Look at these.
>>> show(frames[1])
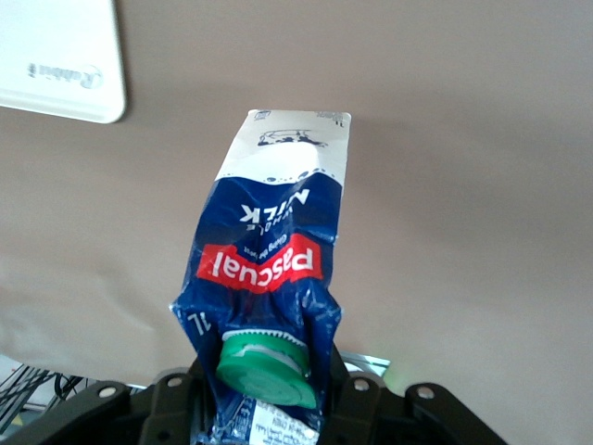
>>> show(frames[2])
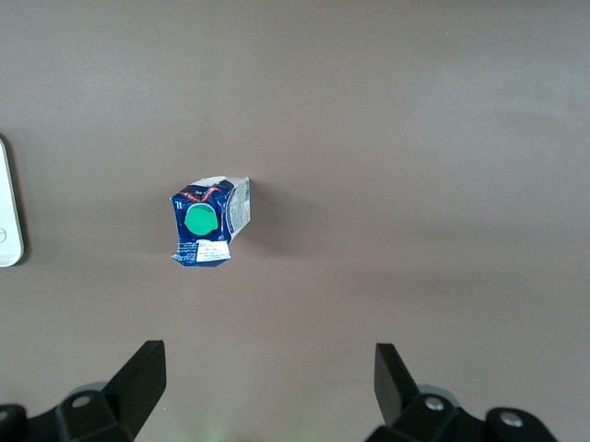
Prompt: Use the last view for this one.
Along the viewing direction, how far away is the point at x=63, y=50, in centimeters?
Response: 51.2 centimetres

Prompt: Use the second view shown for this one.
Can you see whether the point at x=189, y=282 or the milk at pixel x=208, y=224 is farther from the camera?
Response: The point at x=189, y=282

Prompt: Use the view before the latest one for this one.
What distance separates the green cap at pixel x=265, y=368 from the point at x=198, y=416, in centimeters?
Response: 2.5 centimetres

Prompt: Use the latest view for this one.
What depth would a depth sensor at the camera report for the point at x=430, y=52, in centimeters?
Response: 51.8 centimetres

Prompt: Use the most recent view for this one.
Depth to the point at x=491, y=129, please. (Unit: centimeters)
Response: 54.3 centimetres

